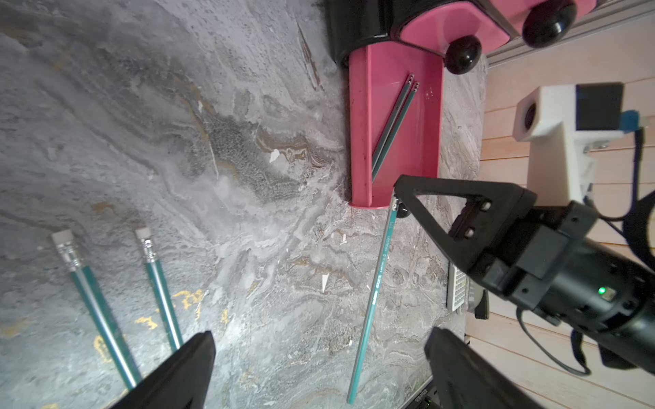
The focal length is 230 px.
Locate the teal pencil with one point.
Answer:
[372, 301]

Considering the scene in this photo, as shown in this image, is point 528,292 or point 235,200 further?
point 235,200

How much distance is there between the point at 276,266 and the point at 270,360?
7.8 centimetres

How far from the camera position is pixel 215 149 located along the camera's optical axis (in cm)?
16.1

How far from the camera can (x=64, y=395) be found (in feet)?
0.385

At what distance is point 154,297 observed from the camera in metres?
0.141

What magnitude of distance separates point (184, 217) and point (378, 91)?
228 millimetres

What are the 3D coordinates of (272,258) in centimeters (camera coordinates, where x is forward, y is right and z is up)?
(19.7, -4.2, -4.0)

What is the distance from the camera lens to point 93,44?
118 millimetres

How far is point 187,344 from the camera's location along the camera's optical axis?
3.37 inches

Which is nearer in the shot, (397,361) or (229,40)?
(229,40)

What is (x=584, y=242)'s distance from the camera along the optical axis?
131mm

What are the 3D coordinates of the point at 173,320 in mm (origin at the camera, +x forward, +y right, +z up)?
(146, -95, -67)

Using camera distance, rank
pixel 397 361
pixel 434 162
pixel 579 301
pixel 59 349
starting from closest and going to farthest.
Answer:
pixel 59 349 → pixel 579 301 → pixel 434 162 → pixel 397 361

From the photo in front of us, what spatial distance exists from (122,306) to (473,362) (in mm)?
172

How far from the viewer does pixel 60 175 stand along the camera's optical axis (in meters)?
0.113

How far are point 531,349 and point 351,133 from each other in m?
0.694

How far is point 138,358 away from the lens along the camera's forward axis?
0.452ft
